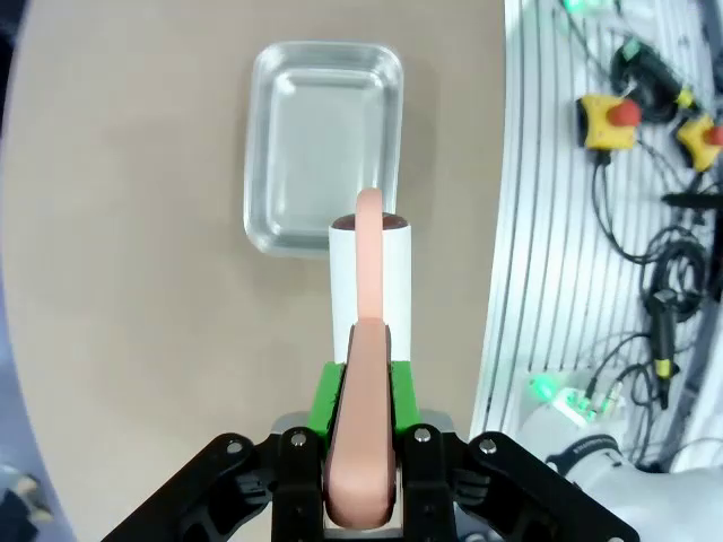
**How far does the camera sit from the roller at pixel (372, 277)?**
About 17.6cm

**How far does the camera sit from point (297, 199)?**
About 35.2cm

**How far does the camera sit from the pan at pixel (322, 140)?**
About 34.1cm

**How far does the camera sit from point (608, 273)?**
About 58.0cm

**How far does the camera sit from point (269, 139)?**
About 33.7cm

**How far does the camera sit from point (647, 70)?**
About 47.3cm

